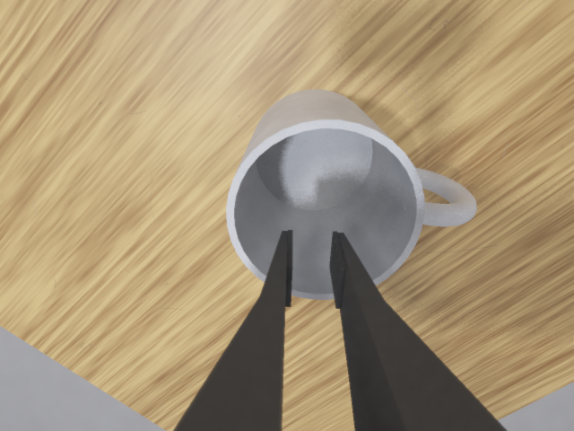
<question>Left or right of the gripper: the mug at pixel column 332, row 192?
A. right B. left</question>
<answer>A.</answer>
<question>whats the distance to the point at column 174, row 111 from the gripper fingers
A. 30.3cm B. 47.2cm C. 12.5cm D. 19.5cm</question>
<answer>C.</answer>
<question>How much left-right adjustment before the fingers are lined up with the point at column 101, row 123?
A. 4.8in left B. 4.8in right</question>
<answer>A.</answer>
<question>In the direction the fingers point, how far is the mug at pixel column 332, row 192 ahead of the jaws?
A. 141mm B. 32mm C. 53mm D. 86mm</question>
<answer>D.</answer>
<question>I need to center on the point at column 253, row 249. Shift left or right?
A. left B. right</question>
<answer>A.</answer>
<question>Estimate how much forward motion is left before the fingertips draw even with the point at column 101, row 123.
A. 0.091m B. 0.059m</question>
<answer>A.</answer>
